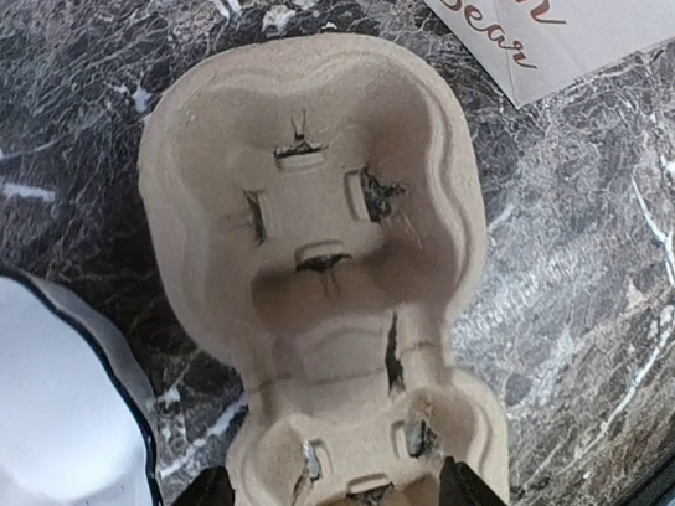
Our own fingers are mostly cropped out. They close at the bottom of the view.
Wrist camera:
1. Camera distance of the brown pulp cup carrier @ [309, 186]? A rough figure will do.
~17 centimeters
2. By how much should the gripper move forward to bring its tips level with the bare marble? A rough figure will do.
~9 centimeters
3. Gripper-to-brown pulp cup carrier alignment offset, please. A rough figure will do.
left by 1 centimeter and up by 5 centimeters
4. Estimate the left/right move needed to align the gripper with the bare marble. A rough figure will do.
right by 14 centimeters
